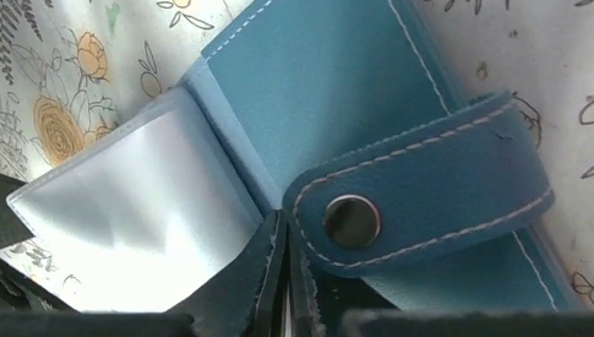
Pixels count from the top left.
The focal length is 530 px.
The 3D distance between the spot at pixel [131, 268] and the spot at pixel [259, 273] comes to 7.0 centimeters.
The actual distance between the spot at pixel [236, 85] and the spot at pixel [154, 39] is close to 4.3 centimeters.
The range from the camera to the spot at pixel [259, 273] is 9.7 centimeters.
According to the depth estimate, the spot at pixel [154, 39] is 16.1 centimeters from the camera.
